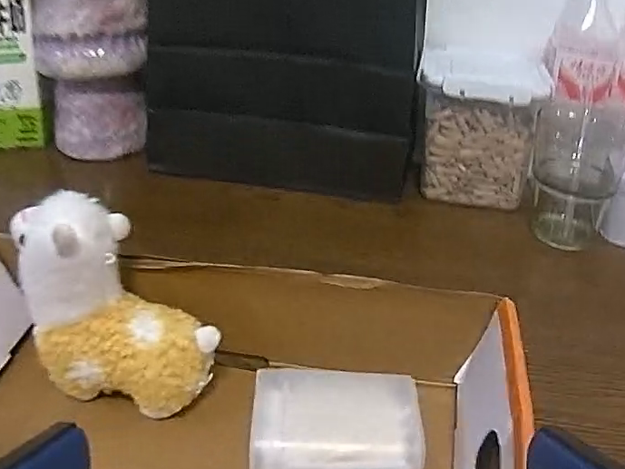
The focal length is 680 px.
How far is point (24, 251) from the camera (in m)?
0.340
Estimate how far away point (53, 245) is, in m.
0.327
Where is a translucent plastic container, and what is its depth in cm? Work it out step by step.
Position in the image: (483, 100)
Edge pixels: (426, 121), (534, 135)
Size in the image = sqrt((534 - 426)^2 + (135 - 121)^2) = 109 px
Real size ≈ 9.8 cm
Distance = focal length * real size / size in the image = 680 * 9.8 / 109 = 61.1 cm
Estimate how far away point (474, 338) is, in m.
0.385
